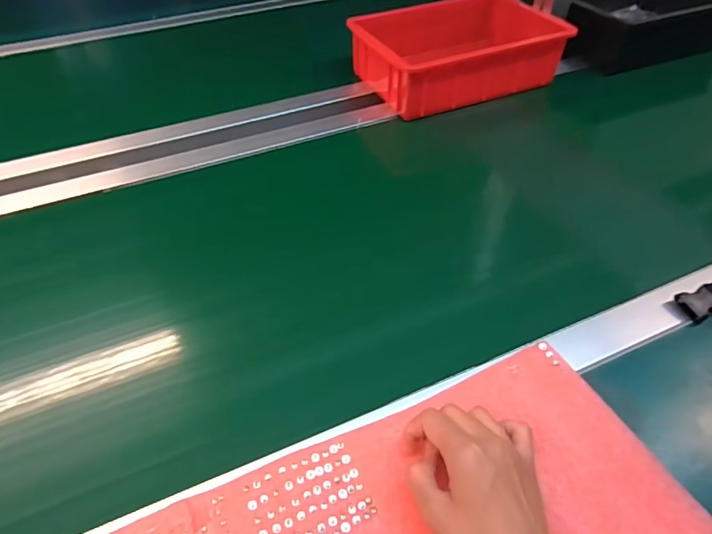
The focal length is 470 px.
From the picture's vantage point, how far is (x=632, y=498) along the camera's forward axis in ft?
1.11

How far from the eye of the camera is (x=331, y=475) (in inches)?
13.52

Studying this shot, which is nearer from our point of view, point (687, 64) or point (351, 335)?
point (351, 335)

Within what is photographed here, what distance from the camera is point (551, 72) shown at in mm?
764

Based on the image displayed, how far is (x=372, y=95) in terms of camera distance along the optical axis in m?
0.75

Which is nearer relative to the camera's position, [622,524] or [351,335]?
[622,524]

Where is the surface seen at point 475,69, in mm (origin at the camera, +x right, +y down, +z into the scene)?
(170, -284, 686)

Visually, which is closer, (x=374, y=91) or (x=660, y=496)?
(x=660, y=496)

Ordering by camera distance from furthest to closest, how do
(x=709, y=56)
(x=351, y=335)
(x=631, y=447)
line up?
(x=709, y=56) > (x=351, y=335) > (x=631, y=447)

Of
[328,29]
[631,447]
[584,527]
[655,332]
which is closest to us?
[584,527]

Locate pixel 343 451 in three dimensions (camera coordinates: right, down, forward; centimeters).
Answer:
(-1.1, 13.8, 35.7)

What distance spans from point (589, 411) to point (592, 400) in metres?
0.01

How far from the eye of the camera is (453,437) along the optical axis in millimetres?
306

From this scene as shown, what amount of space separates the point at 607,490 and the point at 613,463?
0.86 inches

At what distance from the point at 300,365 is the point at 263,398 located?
65 mm

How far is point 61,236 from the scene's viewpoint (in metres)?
0.53

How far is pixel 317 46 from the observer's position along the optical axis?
42.69 inches

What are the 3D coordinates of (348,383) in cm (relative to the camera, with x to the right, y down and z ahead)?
(-1.2, 15.9, 64.6)

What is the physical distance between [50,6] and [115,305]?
6.895 ft

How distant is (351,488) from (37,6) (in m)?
2.47

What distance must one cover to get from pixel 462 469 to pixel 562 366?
156mm

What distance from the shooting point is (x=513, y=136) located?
0.78 meters

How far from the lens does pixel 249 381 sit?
2.001ft
